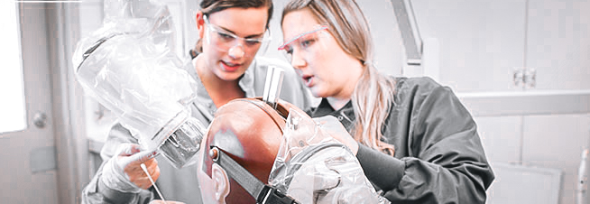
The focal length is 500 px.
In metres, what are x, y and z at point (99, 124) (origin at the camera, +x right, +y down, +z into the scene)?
(-0.48, 0.05, 1.20)

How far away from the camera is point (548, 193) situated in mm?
1437

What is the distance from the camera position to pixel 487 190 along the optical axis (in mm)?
1390

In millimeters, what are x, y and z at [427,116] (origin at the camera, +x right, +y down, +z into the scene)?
(325, 37, 1234)

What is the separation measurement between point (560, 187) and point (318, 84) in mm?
786

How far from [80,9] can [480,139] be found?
3.52ft

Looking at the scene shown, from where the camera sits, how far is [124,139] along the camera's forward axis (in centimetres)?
118

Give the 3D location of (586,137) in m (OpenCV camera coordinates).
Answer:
(0.84, 0.10, 1.45)

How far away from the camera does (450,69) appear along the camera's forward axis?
4.52 ft

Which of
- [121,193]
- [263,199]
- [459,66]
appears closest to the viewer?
[263,199]

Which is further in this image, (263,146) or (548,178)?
(548,178)

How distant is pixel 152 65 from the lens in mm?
1017

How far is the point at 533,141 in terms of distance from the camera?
4.70 feet

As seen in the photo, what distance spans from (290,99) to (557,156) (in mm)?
800

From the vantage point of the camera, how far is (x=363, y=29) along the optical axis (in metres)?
1.28

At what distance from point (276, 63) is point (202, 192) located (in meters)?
0.39

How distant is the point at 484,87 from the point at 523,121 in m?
0.16

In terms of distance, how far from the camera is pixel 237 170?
89cm

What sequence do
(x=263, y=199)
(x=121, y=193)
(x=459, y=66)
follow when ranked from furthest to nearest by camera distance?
(x=459, y=66) → (x=121, y=193) → (x=263, y=199)

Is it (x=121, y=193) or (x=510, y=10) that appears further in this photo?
(x=510, y=10)

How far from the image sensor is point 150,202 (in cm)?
119

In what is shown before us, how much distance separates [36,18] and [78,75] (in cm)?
23

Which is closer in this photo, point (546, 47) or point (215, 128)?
point (215, 128)
